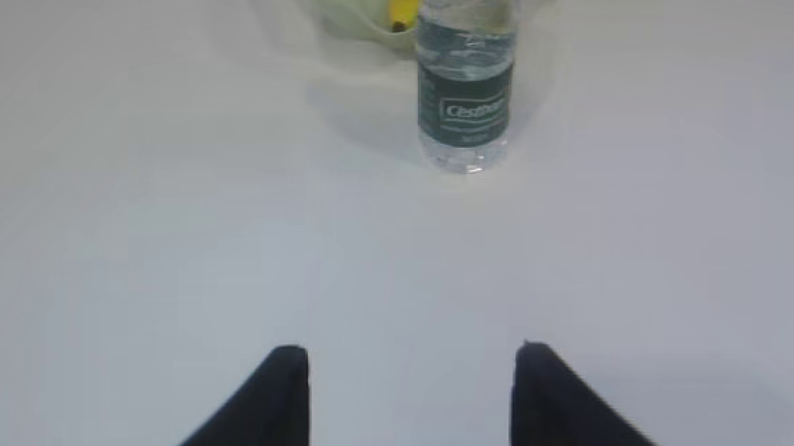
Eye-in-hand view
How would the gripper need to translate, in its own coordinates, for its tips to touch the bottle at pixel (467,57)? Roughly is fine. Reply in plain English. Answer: To land the fingertips on the bottle at pixel (467,57), translate the gripper 0.04 m to the right, 0.02 m up and 0.28 m forward.
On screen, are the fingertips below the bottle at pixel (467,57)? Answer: Yes.
